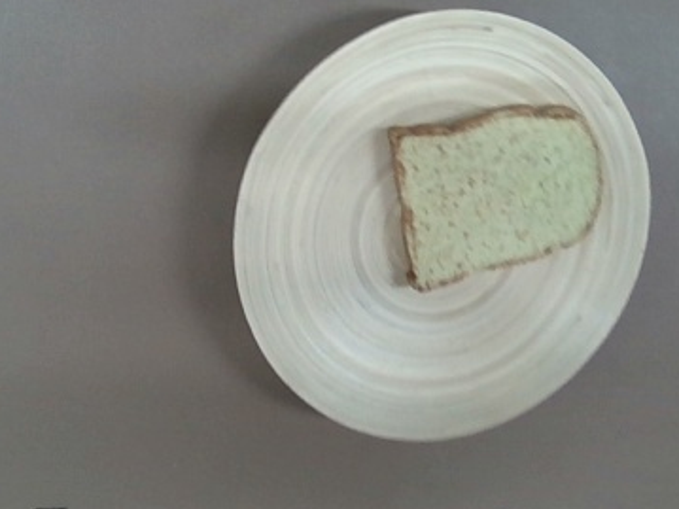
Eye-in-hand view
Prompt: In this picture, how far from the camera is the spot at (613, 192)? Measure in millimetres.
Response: 532

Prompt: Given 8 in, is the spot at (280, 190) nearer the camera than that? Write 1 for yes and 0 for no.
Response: 0

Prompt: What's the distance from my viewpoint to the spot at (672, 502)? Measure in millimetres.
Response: 681

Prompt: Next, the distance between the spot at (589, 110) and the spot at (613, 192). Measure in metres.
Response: 0.064

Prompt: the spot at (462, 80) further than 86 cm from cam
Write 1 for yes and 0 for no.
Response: 0

